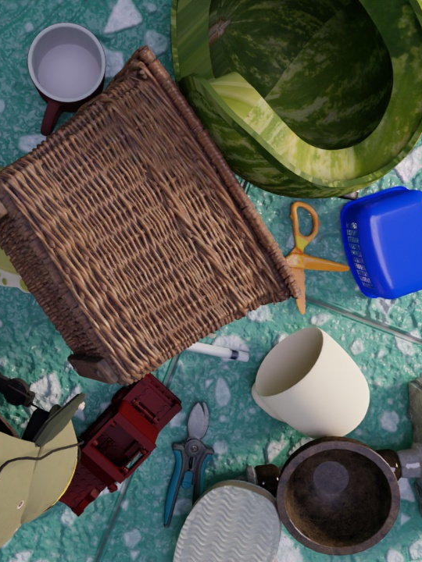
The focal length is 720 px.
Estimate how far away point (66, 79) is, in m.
0.67
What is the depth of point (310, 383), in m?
0.72
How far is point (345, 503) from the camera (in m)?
0.71
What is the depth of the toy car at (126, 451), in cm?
77.0
